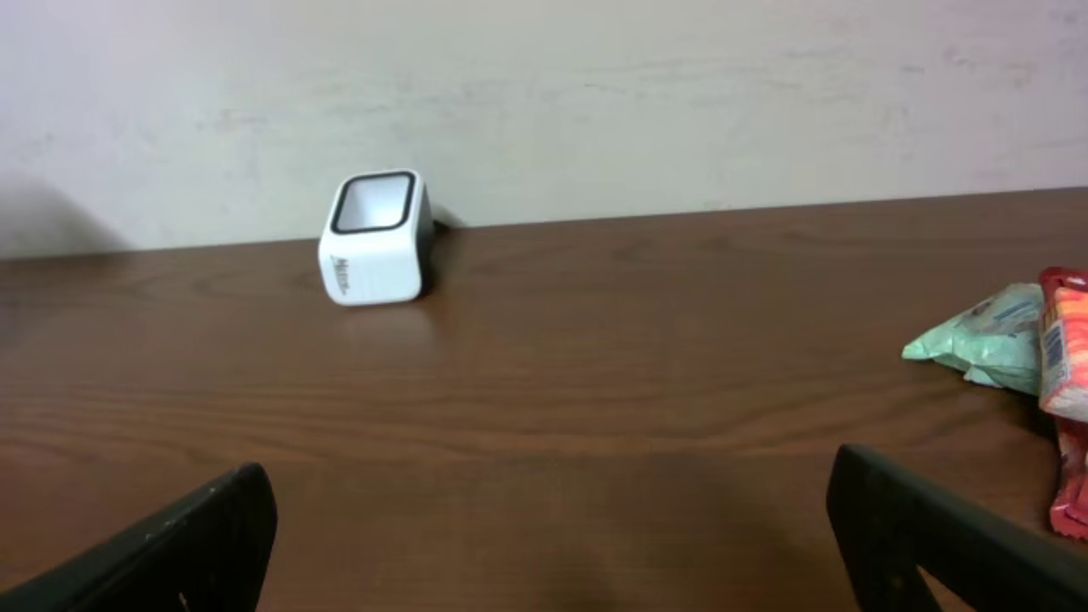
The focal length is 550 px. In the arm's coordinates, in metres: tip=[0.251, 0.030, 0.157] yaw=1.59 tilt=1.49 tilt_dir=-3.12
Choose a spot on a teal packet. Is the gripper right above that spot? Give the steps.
Teal packet: at (983, 342)
Spot straight below the gripper: below the image
Offset right in the image ≈ 0.254 m
Offset up in the image ≈ 0.212 m
Image right, in the arm's axes = (cos(yaw), sin(yaw)) = (cos(1.59), sin(1.59)) = (-0.019, 1.000)
Image up, in the arm's axes = (-sin(yaw), cos(yaw)) = (-1.000, -0.019)
Move = offset right · image right + offset up · image up = 0.254 · (-0.019, 1.000) + 0.212 · (-1.000, -0.019) = (-0.217, 0.250) m
Target = tip + move = (0.251, 0.030) + (-0.217, 0.250) = (0.034, 0.280) m
Distance to move = √((-0.217)² + 0.250²) = 0.331 m
Lined up (within 0.02 m)? 0.331 ≥ 0.02, so no
